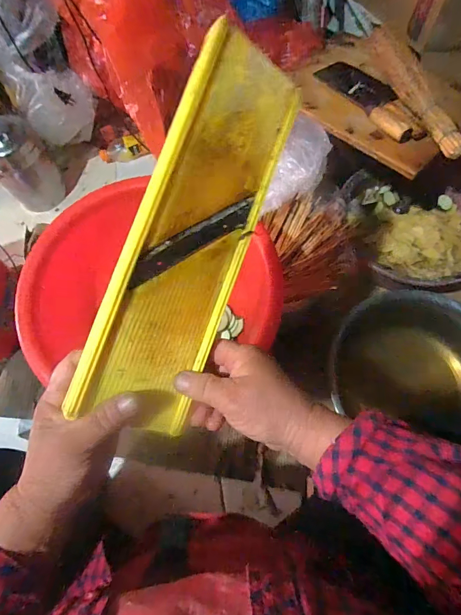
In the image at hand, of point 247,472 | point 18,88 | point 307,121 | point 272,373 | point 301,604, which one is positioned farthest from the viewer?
point 18,88

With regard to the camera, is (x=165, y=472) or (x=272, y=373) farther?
(x=165, y=472)

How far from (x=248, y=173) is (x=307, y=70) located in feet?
1.906

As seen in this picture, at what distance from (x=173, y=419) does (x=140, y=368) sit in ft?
0.191

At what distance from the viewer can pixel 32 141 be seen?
84.9 centimetres

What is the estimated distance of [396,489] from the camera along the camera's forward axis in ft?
0.784

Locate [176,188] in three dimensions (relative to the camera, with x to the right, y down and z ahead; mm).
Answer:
(-44, -97, 280)

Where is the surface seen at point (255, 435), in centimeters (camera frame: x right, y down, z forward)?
(2.0, 10.1, 26.9)

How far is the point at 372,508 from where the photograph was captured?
0.247m

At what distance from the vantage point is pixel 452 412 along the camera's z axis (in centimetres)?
69.6

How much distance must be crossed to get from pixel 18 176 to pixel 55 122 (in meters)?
0.165

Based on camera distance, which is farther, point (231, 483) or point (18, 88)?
point (18, 88)

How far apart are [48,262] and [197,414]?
350mm

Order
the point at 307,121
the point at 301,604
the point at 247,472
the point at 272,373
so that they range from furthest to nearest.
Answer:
the point at 247,472 → the point at 307,121 → the point at 272,373 → the point at 301,604

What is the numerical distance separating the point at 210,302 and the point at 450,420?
2.125ft

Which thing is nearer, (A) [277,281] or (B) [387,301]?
(A) [277,281]

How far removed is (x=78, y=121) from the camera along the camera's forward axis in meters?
0.879

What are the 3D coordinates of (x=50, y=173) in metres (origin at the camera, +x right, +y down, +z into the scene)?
(-0.489, -0.364, 0.931)

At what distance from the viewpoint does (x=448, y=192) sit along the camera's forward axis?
79.1cm

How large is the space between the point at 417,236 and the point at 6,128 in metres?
0.983

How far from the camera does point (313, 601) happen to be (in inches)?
7.83

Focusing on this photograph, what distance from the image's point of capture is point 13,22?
762 millimetres

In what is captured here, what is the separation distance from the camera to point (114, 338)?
27.2 centimetres
